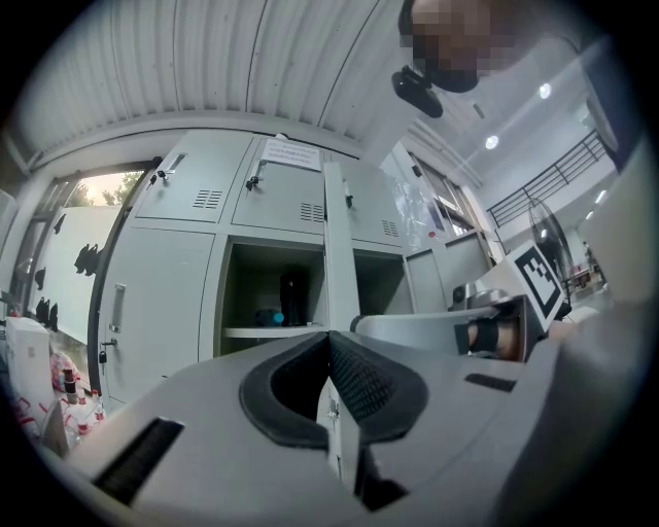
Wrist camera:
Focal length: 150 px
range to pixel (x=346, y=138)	55.2 in.
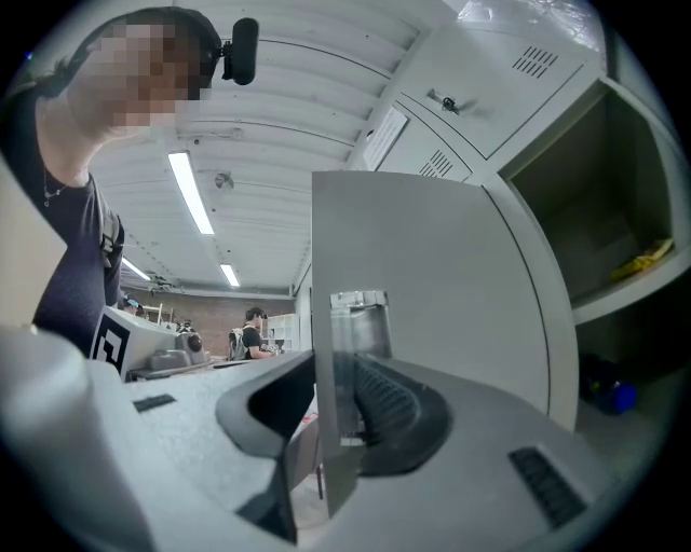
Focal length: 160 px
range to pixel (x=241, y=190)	67.1 in.
